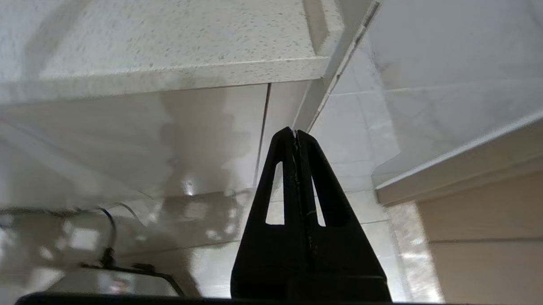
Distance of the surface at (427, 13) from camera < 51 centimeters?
yes
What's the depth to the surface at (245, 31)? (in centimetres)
29.1 centimeters
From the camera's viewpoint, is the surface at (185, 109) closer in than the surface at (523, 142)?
yes
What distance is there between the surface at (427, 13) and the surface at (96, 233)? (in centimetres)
114.0 centimeters
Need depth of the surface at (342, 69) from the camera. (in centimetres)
28.3 centimeters
